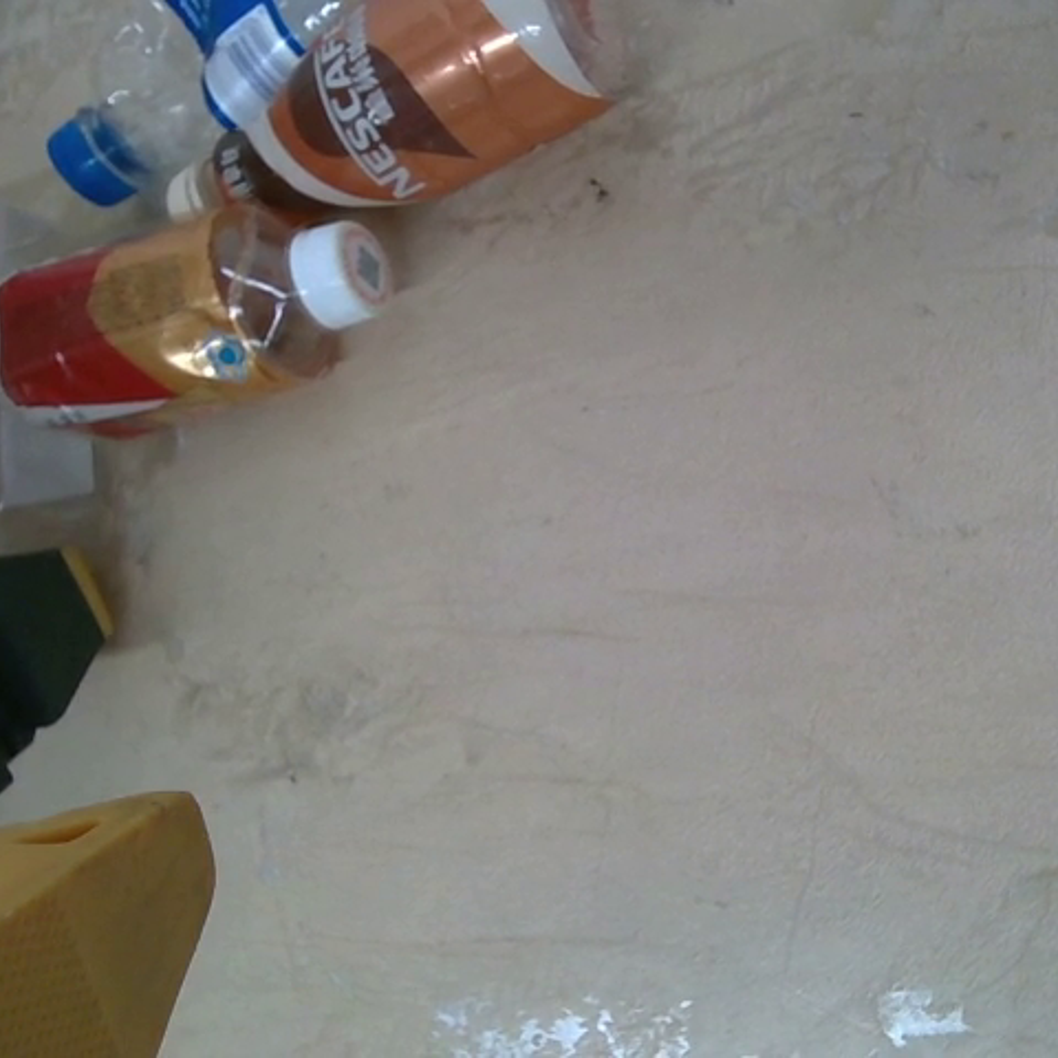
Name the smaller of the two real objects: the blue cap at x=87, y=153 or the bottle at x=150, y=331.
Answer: blue cap
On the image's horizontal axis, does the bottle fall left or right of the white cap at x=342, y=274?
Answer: left
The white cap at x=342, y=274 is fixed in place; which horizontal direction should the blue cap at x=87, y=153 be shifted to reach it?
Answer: right
